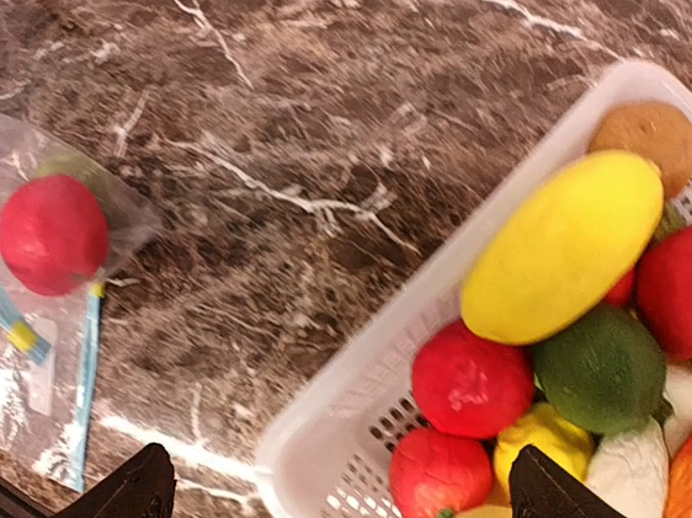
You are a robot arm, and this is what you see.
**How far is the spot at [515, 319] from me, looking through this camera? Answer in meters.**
approx. 0.180 m

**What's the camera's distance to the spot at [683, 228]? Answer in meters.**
approx. 0.191 m

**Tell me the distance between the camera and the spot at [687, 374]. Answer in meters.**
approx. 0.187 m

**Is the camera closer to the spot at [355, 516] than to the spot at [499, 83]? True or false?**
true

